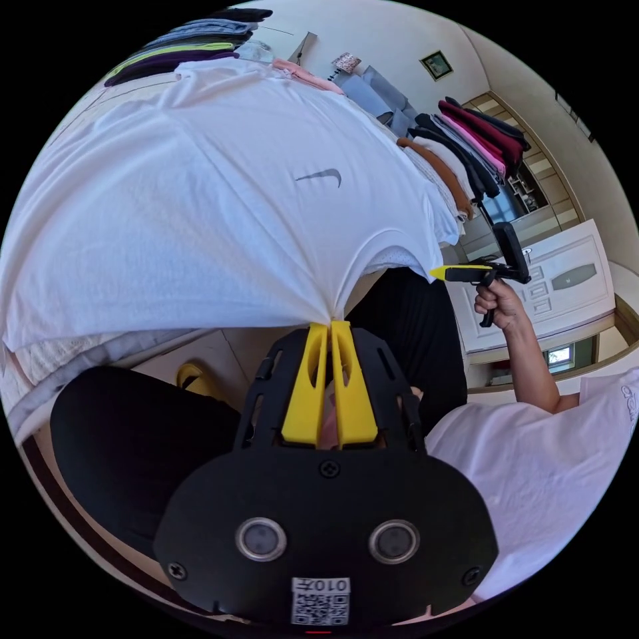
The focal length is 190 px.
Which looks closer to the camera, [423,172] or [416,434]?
[416,434]

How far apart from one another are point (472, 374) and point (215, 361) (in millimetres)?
2785

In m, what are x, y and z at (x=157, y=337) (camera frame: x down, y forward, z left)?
(0.011, 0.123, 0.142)

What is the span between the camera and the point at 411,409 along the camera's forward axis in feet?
0.222

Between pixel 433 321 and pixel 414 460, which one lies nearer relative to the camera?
pixel 414 460

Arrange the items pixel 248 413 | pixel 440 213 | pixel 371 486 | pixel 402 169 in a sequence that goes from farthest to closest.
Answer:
pixel 440 213, pixel 402 169, pixel 248 413, pixel 371 486

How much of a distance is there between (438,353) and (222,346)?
58.9 centimetres

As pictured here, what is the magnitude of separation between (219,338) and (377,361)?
58.6 cm

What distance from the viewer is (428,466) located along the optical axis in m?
0.043

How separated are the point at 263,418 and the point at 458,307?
2.461 metres

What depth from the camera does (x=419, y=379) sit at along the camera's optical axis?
297mm

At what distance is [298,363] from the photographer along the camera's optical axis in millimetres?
90

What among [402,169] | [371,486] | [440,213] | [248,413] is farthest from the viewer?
[440,213]

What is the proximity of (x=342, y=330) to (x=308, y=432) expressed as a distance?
65 millimetres

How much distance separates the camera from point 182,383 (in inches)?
17.80

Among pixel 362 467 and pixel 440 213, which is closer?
pixel 362 467

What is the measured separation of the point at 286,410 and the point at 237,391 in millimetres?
563

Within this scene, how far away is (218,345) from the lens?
542 mm

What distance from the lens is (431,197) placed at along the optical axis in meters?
0.342

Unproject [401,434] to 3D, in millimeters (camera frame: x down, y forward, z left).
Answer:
(41, 59, -29)

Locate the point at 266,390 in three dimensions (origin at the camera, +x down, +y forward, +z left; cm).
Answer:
(2.8, 7.6, 2.4)

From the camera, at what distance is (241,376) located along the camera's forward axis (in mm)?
560

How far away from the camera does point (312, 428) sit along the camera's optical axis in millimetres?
64
